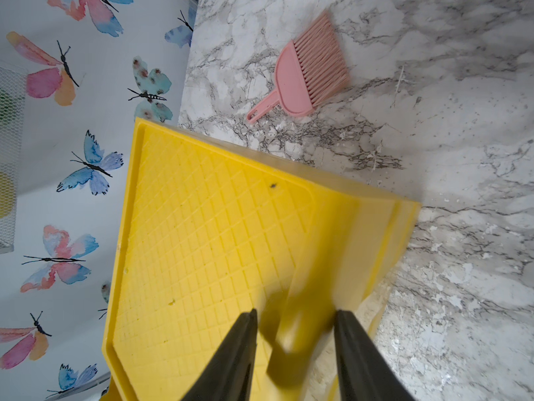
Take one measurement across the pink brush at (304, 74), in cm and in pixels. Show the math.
Physical size ≈ 18.5 cm
Endpoints: (250, 123), (338, 45)
Size in the image = sqrt((338 - 250)^2 + (123 - 45)^2) = 118 px
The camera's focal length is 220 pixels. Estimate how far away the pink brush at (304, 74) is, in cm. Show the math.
Distance from the camera = focal length * physical size / size in the image = 220 * 18.5 / 118 = 34.5 cm
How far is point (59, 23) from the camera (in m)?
0.429
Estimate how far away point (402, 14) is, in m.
0.274
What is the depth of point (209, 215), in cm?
12.3
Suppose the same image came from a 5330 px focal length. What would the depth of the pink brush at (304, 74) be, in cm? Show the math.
Distance from the camera = focal length * physical size / size in the image = 5330 * 18.5 / 118 = 835.6 cm
